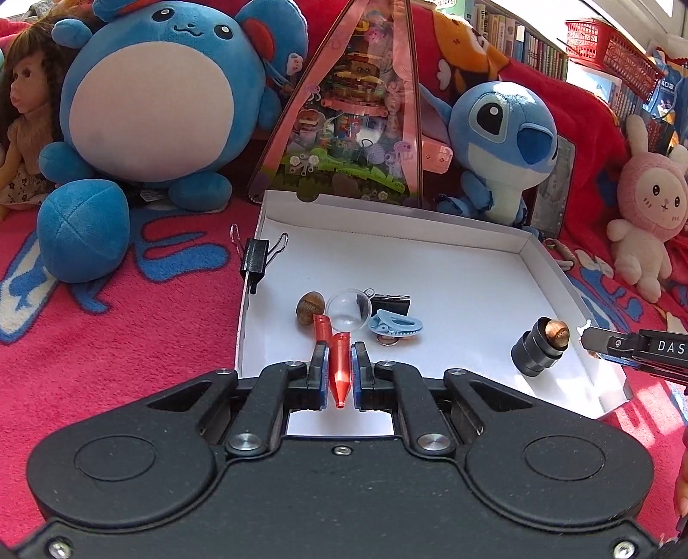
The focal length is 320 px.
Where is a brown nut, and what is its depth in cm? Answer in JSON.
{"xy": [310, 308], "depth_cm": 20.1}
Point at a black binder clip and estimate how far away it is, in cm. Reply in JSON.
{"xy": [391, 303], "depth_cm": 21.8}
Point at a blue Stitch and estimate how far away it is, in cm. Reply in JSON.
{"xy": [499, 142], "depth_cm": 27.8}
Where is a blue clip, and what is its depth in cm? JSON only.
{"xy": [396, 327], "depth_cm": 20.7}
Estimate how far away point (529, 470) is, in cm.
4.5
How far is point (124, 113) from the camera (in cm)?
18.5
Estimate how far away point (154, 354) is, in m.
0.163
